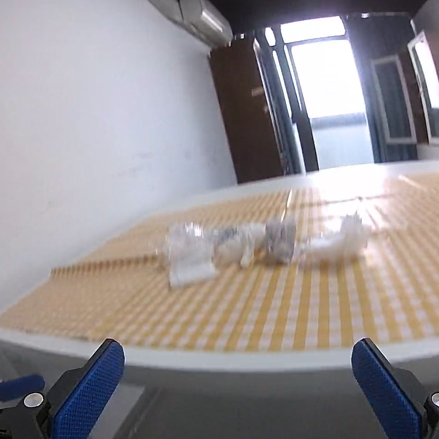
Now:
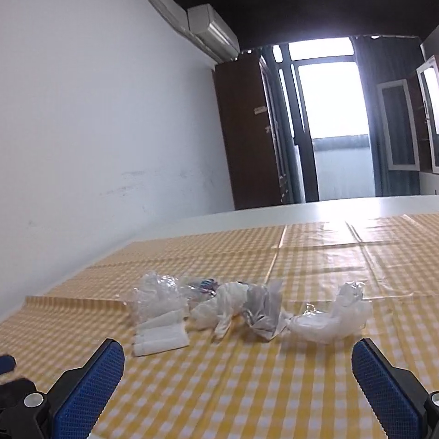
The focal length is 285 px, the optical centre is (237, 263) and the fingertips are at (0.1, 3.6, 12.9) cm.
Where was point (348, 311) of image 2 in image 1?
[352, 231]
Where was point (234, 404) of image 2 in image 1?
[265, 308]
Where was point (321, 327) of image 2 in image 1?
[330, 244]
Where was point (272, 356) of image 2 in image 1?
[292, 274]
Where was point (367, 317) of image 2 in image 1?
[367, 237]
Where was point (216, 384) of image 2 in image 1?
[247, 297]
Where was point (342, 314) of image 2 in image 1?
[346, 233]
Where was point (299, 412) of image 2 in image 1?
[320, 307]
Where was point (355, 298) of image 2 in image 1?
[357, 222]
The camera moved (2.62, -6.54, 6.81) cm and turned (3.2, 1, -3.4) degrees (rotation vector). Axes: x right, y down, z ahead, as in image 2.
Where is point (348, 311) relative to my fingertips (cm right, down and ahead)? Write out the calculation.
Match in image 1: (352, 231)
Lens distortion: too large to triangulate
Depth ≈ 28.2 cm
Right of the camera ≈ 11.8 cm
Down from the camera ≈ 5.1 cm
Offset = (right, down, depth) - fingertips = (11.8, 5.1, 28.2) - (0.1, 3.6, 12.9) = (11.7, 1.5, 15.3) cm
Between the fingers? no
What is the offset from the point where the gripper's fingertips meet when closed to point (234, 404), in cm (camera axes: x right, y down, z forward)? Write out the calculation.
Match in image 1: (265, 308)
Lens distortion: too large to triangulate
Depth ≈ 24.3 cm
Right of the camera ≈ -0.2 cm
Down from the camera ≈ 13.2 cm
Offset = (right, down, depth) - fingertips = (-0.2, 13.2, 24.3) - (0.1, 3.6, 12.9) = (-0.3, 9.6, 11.4) cm
Between the fingers? no
